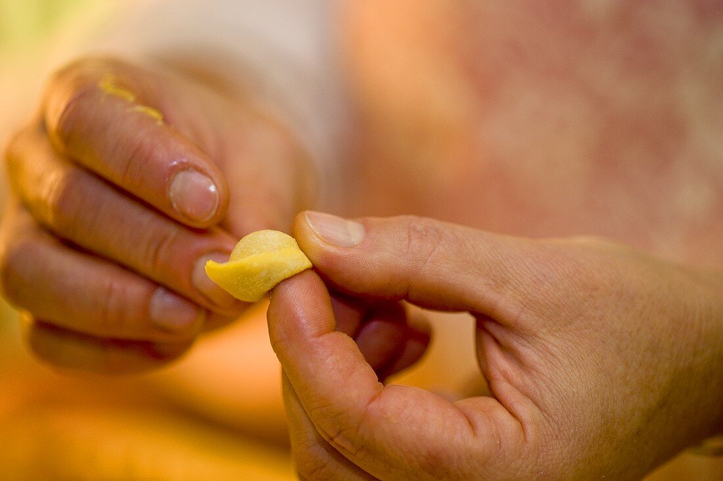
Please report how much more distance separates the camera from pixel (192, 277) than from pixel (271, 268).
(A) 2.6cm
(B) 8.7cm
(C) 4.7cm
C
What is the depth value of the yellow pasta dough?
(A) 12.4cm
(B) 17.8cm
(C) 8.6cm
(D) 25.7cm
B
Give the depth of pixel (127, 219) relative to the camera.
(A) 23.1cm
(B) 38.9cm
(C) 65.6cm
A
